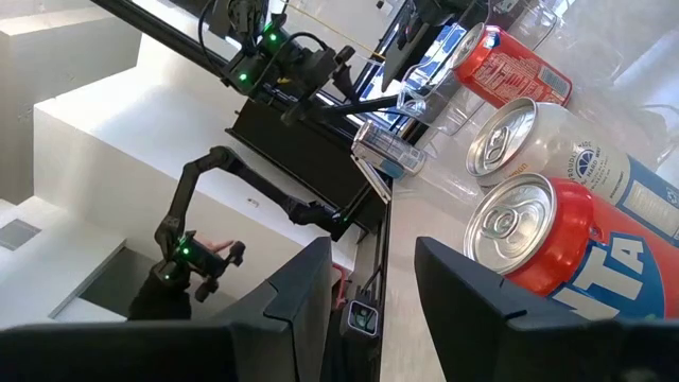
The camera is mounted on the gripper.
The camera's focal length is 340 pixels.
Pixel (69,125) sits 2.696 metres from the camera.
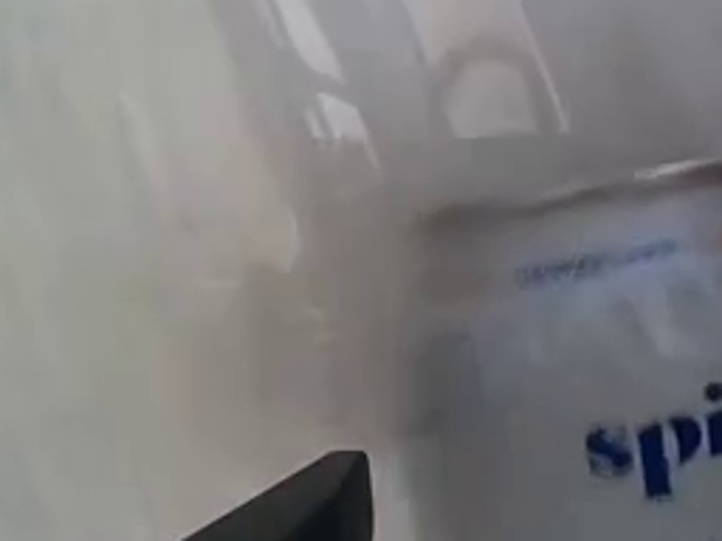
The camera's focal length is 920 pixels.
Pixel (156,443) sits 0.174 metres from the camera.
